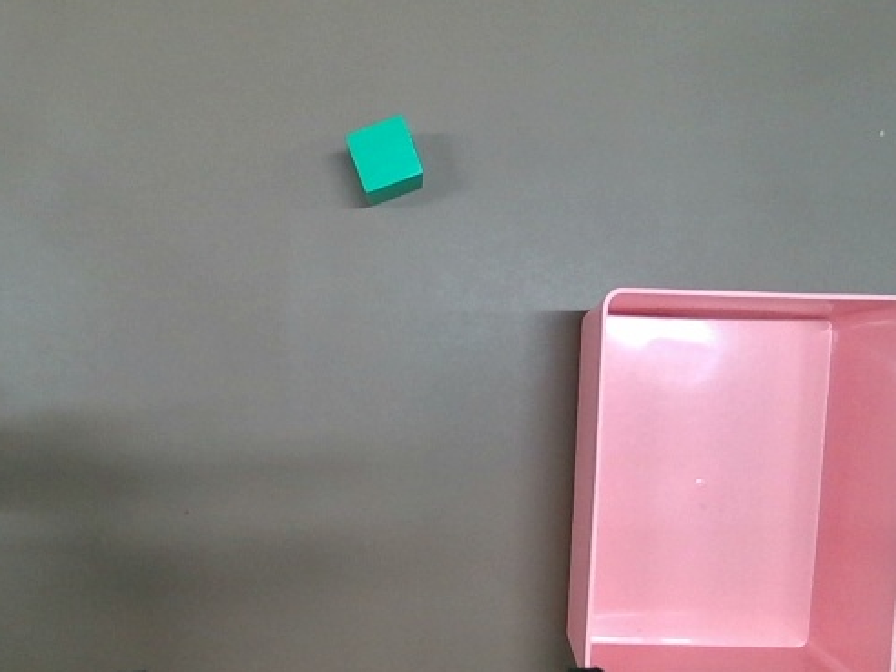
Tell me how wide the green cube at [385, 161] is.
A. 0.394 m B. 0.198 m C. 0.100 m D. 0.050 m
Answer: D.
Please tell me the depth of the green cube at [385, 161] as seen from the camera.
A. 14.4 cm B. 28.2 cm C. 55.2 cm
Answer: C.
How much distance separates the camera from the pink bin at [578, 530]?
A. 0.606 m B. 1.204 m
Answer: A.
